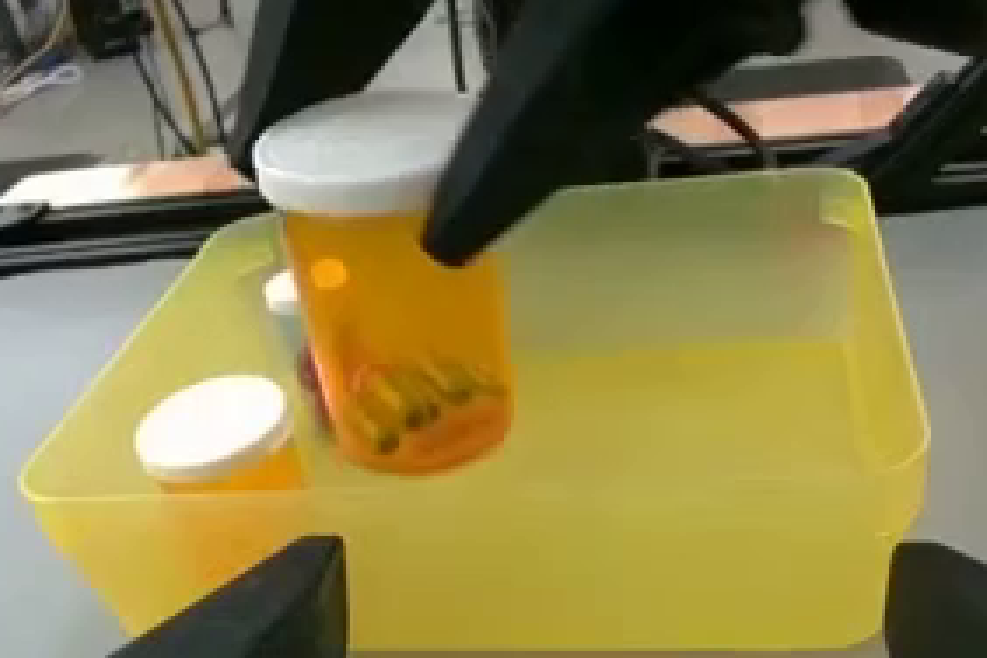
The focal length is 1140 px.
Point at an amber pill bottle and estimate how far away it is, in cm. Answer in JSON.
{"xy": [397, 327], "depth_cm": 20.3}
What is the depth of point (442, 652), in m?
0.330
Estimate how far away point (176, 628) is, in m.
0.085
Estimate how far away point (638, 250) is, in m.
0.435
